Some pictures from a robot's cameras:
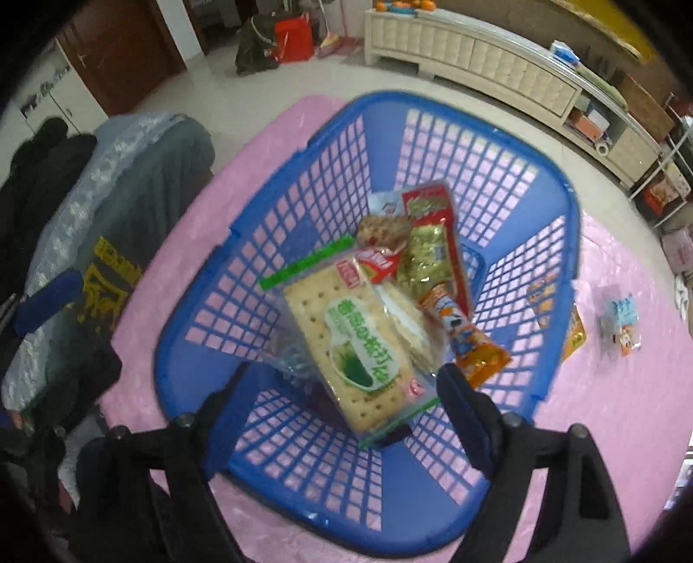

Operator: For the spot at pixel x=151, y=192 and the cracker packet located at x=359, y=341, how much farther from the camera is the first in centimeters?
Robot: 22.9
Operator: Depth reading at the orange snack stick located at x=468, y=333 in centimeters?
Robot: 15.5
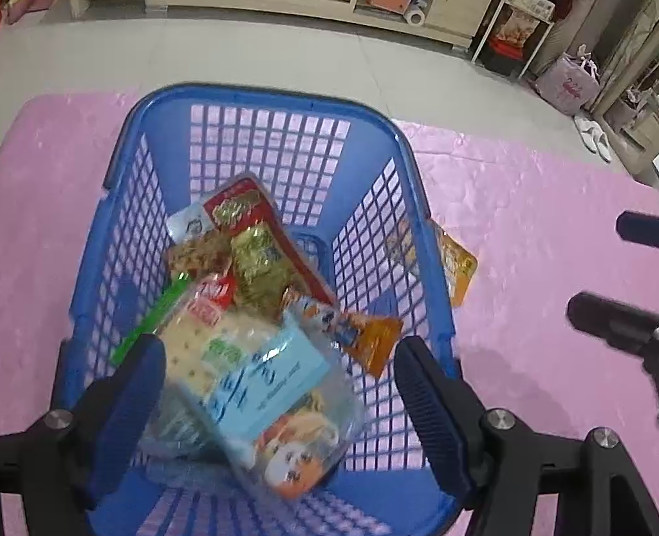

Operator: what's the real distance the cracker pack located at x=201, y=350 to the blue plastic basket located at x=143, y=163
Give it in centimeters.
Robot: 11.4
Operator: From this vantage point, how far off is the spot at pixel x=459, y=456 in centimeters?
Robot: 7.2
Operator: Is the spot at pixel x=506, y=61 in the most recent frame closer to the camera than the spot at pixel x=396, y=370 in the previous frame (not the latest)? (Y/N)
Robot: N
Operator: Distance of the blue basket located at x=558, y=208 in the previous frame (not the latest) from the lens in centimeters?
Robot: 13.0
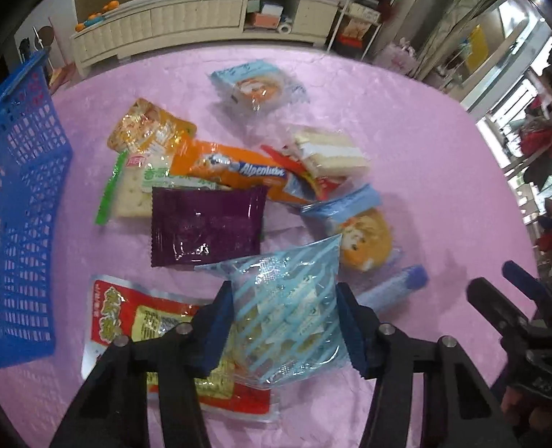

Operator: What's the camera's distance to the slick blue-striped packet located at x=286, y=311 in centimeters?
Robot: 10.8
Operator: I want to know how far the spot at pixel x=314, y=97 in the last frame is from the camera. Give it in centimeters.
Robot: 23.0
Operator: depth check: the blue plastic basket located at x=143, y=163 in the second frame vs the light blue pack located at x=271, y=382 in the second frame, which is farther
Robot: blue plastic basket
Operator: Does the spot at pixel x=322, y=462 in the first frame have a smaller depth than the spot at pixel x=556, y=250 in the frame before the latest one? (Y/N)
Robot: Y
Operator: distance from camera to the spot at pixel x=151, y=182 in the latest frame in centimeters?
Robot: 14.4
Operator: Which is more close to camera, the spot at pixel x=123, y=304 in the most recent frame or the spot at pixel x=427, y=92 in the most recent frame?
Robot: spot at pixel x=123, y=304 in the most recent frame
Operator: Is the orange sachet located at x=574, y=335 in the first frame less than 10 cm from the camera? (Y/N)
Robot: N
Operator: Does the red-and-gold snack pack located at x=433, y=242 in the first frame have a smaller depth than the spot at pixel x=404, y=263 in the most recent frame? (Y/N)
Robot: N
